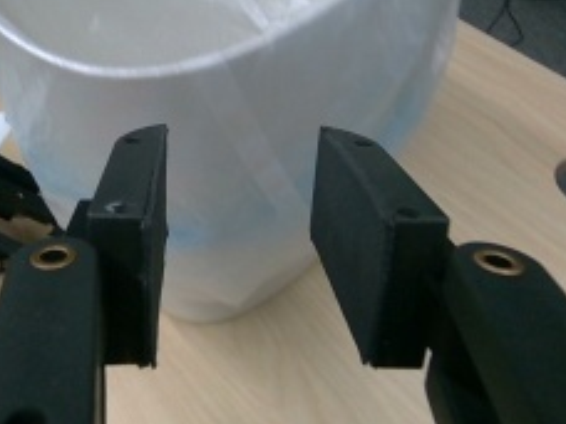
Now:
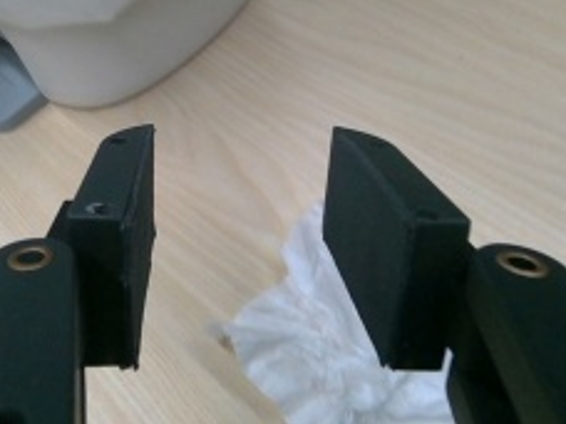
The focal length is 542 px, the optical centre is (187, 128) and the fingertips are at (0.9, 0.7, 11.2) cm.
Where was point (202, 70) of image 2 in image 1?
[296, 301]
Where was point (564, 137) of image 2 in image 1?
out of view
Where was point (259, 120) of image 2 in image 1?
[342, 364]
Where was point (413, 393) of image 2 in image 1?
out of view
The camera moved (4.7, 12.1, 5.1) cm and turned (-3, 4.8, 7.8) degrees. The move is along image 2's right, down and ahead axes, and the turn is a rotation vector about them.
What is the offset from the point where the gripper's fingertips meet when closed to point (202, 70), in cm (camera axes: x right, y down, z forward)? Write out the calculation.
In image 1: (296, 301)
Lens distortion: small
Without the rotation = (296, 301) rotated by (3, -4.8, -7.8) degrees = (268, 255)
Shift in y = 255 - 70 = 185 px
Pixels from centre = 255 - 128 = 127 px
Depth = (focal length * move down - pixels from centre * move ahead) / shift = (542 * 12.1 - 127 * 5.1) / 185 = (6558.2 - 647.7) / 185 = 5910.5 / 185 = 31.9 cm
Right of the camera = (x - centre x) * depth / focal length = (202 - 187) * 31.9 / 542 = 0.9 cm
Down from the camera = (y - centre y) * depth / focal length = (70 - 128) * 31.9 / 542 = -3.4 cm
Offset = (right, down, depth) - fingertips = (0.9, -3.4, 31.9) - (0.9, 0.7, 11.2) = (0.0, -4.1, 20.7) cm
Is that point where the fingertips would close? no
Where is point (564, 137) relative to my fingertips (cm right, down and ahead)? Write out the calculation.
In image 1: out of view, so can't triangulate
Depth by eye ≈ 26.7 cm
Right of the camera ≈ 18.8 cm
Down from the camera ≈ 0.5 cm
Offset = (right, down, depth) - fingertips = (18.8, 0.5, 26.7) - (0.9, 0.7, 11.2) = (17.9, -0.2, 15.5) cm
Is that point where the fingertips would close? no
